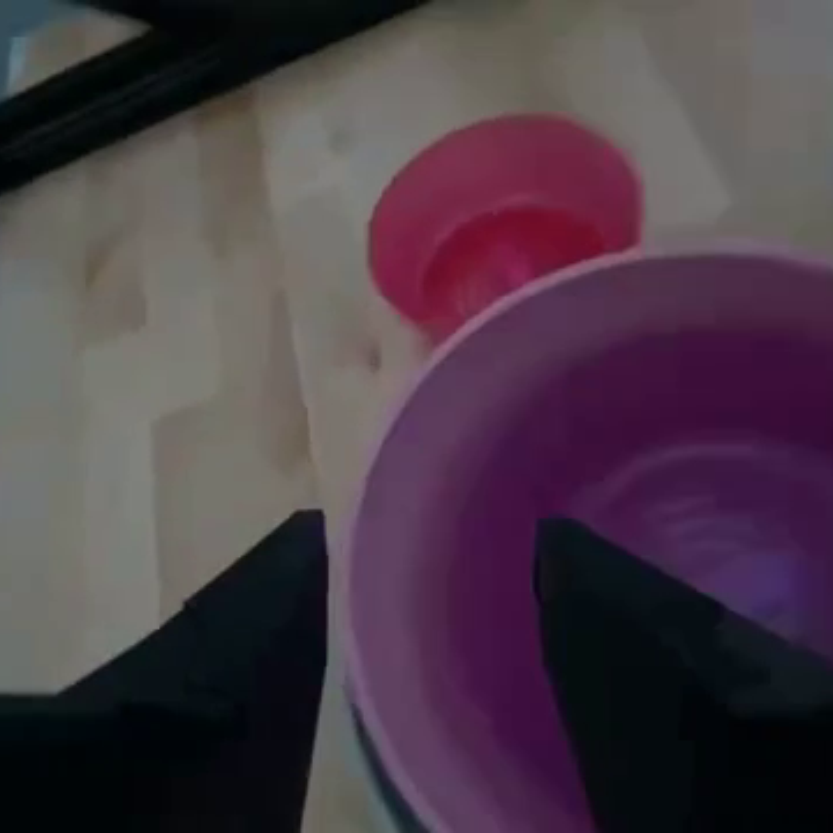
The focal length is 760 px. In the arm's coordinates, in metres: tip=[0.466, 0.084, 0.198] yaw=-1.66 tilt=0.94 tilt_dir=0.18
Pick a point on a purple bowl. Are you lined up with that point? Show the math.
Purple bowl: pixel (739, 510)
Spot straight below the gripper: (570, 732)
Gap right in the picture ≈ 0.062 m
Gap up in the picture ≈ 0.047 m
Picture right, in the arm's axes = (cos(yaw), sin(yaw)) = (cos(-1.66), sin(-1.66)) = (-0.089, -0.996)
Picture up, in the arm's axes = (-sin(yaw), cos(yaw)) = (0.996, -0.089)
Move = gap right * picture right + gap up * picture up = 0.062 * (-0.089, -0.996) + 0.047 * (0.996, -0.089) = (0.041, -0.066) m
Target = tip + move = (0.466, 0.084) + (0.041, -0.066) = (0.507, 0.018) m
Length of the move = sqrt(0.041^2 + (-0.066)^2) = 0.078 m
Lined up (within 0.02 m)? 0.078 >= 0.02, so no
